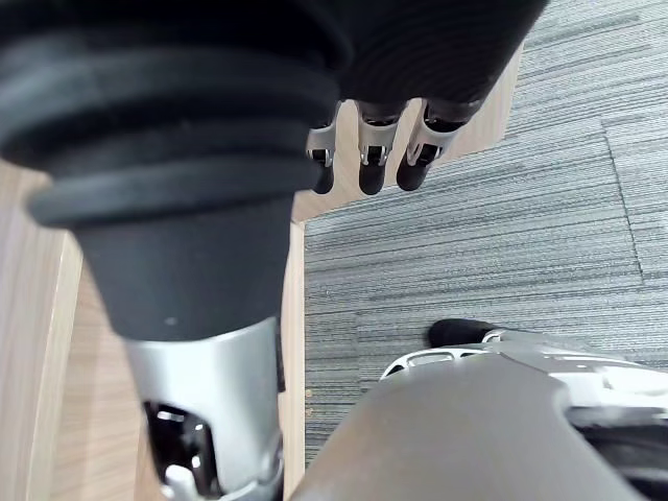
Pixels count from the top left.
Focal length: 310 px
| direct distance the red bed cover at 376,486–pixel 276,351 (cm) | Not in this picture |
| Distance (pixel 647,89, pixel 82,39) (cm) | 86.5 |
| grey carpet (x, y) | 491,208 |
